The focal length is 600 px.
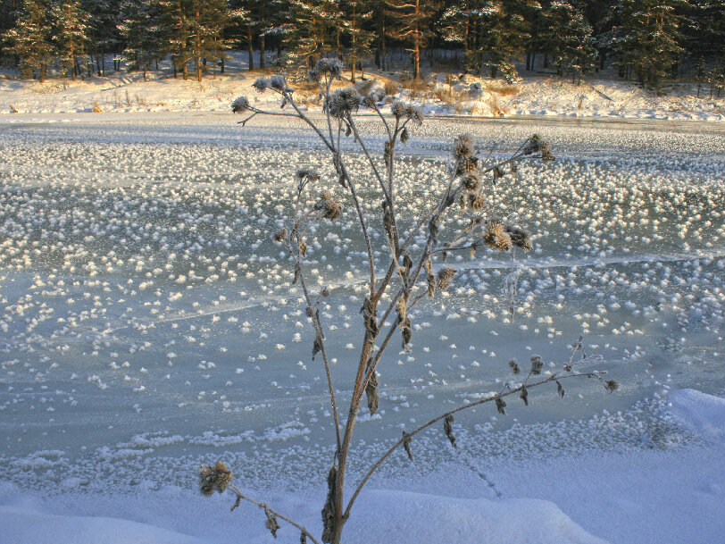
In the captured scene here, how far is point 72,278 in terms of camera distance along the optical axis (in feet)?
21.6

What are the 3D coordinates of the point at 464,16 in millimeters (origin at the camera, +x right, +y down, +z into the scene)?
(6497, -16218, 38005)

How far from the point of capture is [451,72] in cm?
4002

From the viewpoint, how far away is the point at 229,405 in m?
4.25

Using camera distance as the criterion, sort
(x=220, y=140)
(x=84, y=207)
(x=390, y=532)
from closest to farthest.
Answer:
(x=390, y=532), (x=84, y=207), (x=220, y=140)

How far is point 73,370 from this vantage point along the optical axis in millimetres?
4681

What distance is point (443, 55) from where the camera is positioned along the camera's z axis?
162 ft

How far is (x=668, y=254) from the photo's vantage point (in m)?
7.60

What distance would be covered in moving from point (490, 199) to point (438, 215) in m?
8.66

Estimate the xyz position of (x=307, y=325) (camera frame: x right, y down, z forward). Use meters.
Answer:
(-0.50, 0.49, 5.53)

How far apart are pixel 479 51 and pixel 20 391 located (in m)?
37.7

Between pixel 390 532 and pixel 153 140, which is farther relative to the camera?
pixel 153 140

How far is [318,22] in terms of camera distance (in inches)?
1416

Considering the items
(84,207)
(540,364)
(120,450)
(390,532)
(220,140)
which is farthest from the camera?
(220,140)

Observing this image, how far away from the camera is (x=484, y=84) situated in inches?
1406

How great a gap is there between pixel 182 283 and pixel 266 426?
290 centimetres

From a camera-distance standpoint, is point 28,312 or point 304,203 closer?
point 28,312

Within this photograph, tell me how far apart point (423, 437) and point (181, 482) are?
1512mm

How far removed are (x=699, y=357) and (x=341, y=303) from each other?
3203mm

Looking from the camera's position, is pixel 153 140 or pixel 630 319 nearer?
pixel 630 319

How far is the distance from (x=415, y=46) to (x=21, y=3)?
3410 centimetres

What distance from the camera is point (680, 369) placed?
4752mm

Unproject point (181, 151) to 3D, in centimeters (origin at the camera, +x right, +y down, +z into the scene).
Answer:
(-461, -308, 1542)
